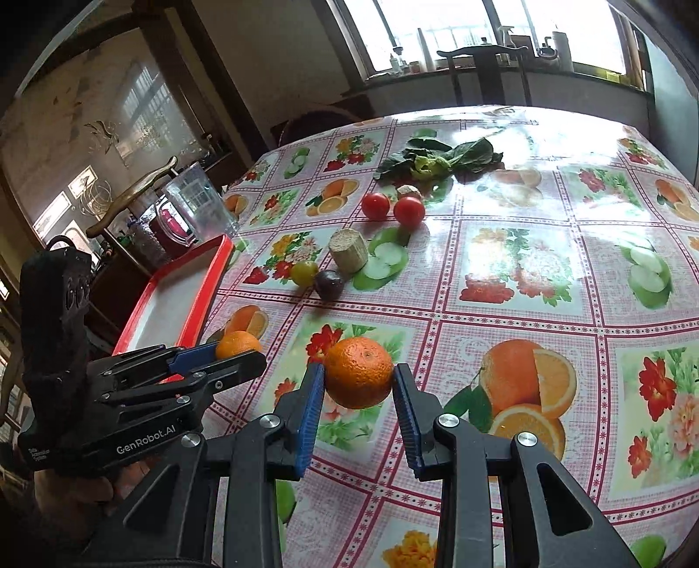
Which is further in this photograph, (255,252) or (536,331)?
(255,252)

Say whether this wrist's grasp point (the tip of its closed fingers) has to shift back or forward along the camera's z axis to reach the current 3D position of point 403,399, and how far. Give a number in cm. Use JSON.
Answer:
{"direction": "back", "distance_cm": 3.5}

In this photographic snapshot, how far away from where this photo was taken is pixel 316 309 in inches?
9.22

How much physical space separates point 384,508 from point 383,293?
15.9 centimetres

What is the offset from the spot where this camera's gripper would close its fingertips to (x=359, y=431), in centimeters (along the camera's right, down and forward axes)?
(0.1, 4.3, 2.2)

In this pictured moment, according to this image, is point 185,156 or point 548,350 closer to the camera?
point 548,350

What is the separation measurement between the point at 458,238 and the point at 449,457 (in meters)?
0.204

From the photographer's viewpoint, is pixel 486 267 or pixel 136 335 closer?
pixel 486 267

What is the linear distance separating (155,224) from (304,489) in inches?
25.01

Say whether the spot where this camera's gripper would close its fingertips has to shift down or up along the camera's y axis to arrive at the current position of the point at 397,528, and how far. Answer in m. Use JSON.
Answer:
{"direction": "down", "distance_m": 0.085}

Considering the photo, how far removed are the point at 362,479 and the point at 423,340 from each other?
0.325 ft

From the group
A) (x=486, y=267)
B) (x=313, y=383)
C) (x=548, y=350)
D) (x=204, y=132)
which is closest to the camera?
(x=313, y=383)

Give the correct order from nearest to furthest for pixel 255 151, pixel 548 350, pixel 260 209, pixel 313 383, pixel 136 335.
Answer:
pixel 313 383 → pixel 548 350 → pixel 136 335 → pixel 260 209 → pixel 255 151

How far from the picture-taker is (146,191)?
0.665m

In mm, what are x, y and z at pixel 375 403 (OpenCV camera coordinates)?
(9, 48, 121)

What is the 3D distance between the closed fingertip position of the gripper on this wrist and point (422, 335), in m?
0.070

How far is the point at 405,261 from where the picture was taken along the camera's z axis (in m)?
0.236

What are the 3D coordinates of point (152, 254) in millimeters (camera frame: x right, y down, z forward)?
(-668, -150, 684)

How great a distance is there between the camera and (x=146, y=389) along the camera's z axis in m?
0.104

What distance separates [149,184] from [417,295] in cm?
98.5

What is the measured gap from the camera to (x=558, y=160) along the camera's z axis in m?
0.234

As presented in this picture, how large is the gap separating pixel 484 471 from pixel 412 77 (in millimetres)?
1651

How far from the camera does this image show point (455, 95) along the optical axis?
1.037 metres

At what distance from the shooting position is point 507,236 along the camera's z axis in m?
0.210

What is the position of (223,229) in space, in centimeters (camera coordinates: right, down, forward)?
(-23.3, -12.5, 41.9)

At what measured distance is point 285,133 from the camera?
1.615m

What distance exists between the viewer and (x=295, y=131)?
5.182ft
